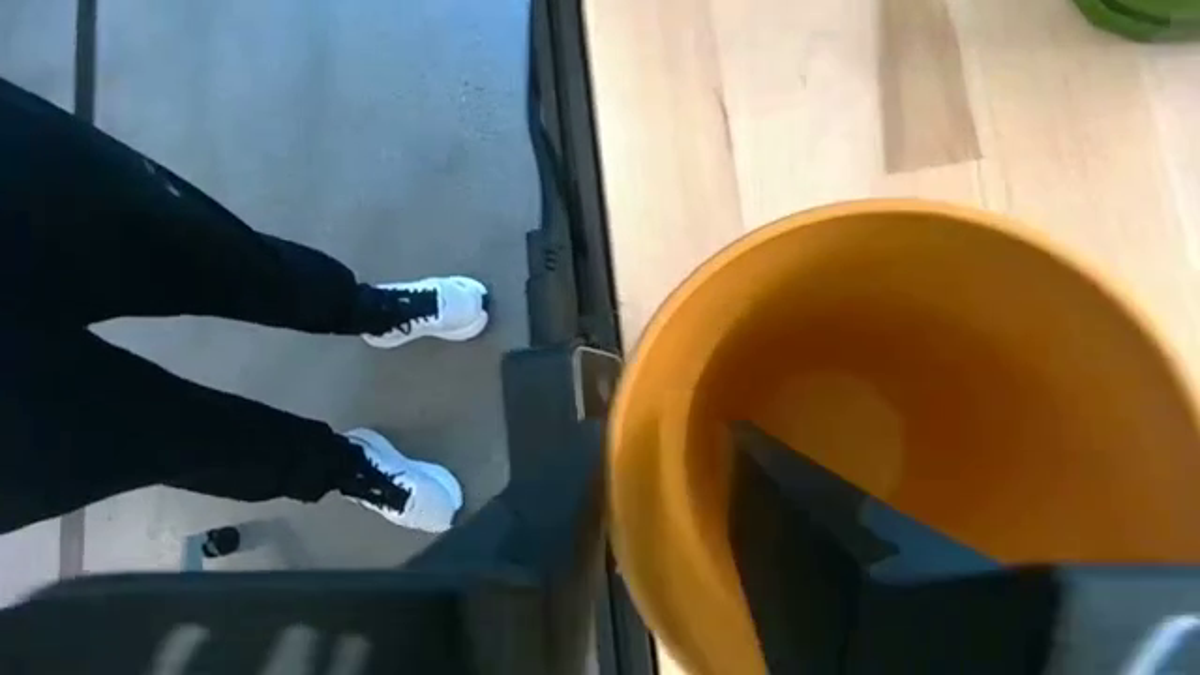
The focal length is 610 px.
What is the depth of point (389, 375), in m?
1.279
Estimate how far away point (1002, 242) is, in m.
0.096
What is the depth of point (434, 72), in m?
1.356
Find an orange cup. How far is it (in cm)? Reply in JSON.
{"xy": [889, 329], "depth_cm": 13.8}
